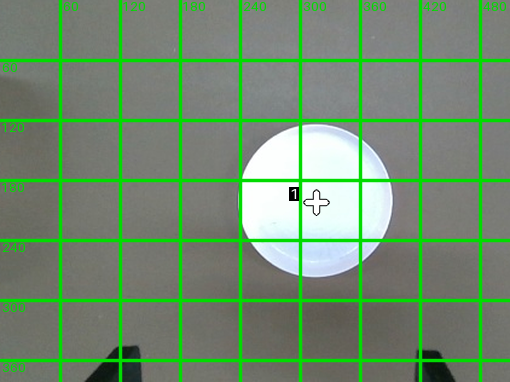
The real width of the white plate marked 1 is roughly 0.184 m.
